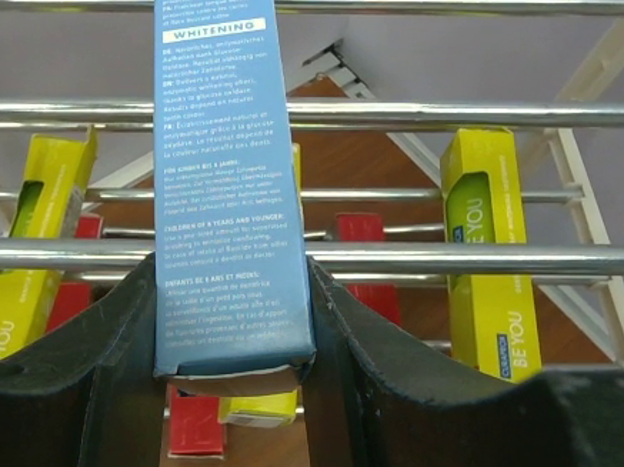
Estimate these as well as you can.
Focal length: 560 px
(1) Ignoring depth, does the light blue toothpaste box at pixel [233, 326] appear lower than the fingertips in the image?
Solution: yes
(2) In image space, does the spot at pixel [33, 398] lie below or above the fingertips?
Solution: below
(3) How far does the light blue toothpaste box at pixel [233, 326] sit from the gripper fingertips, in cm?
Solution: 3.4 cm
